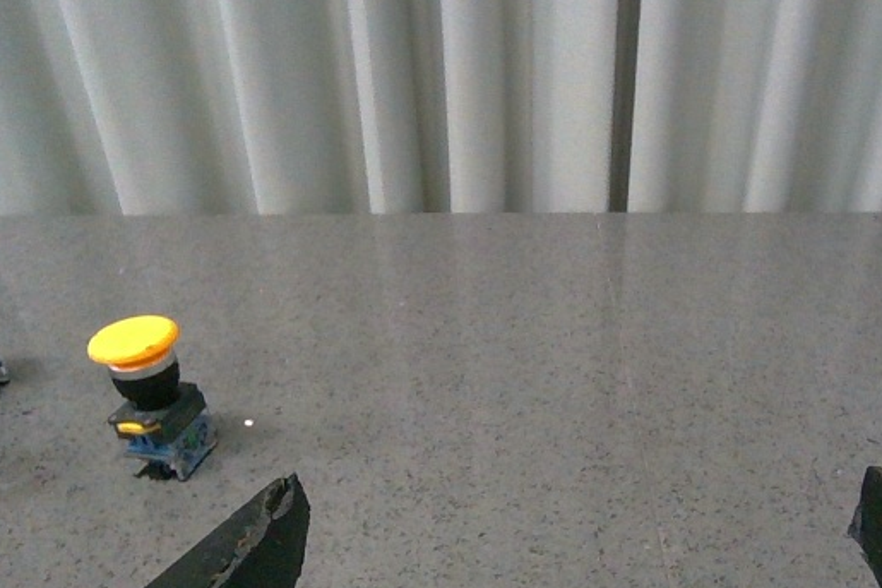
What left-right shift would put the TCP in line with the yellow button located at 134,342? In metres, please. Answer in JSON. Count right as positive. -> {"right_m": -0.181}
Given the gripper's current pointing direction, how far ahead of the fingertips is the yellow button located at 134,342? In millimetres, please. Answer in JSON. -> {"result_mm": 195}
